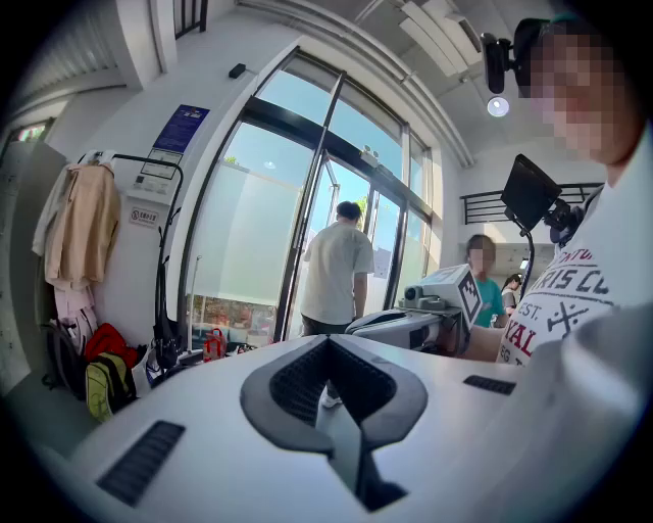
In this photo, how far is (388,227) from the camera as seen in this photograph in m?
2.06

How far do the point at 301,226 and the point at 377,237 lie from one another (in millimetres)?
1038

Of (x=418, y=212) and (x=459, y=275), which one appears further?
(x=418, y=212)

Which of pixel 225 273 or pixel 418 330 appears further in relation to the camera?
pixel 225 273

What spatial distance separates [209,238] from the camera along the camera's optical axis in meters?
1.18

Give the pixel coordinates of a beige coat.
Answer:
(87, 229)

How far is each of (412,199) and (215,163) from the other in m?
2.60

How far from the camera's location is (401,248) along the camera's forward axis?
2.11m

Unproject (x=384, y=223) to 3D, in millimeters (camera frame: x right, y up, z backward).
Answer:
(803, 529, -2013)

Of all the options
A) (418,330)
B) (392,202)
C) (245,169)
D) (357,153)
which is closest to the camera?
(418,330)

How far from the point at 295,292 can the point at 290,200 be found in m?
0.93

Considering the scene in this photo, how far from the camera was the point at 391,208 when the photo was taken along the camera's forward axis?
6.802 feet

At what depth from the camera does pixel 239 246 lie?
1.31 m

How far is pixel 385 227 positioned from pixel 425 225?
113.1 cm

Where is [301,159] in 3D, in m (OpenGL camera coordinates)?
(-0.265, 1.122, -1.512)

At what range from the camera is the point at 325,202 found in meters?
1.62

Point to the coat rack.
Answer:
[163, 257]

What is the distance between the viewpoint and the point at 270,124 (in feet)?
4.11

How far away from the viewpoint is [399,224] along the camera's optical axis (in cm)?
214.3
